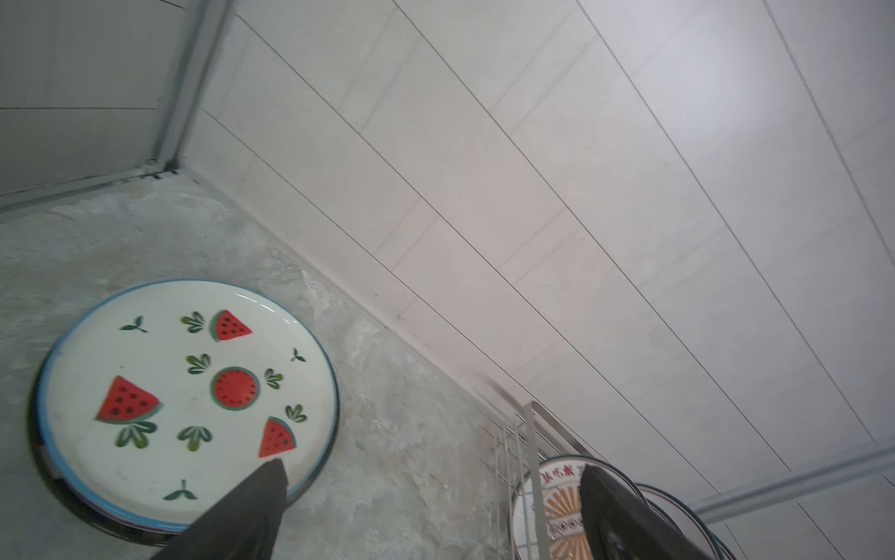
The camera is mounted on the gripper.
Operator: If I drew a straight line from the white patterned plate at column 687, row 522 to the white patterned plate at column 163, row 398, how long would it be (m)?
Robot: 0.611m
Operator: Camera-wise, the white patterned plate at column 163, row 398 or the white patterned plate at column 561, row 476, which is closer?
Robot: The white patterned plate at column 163, row 398
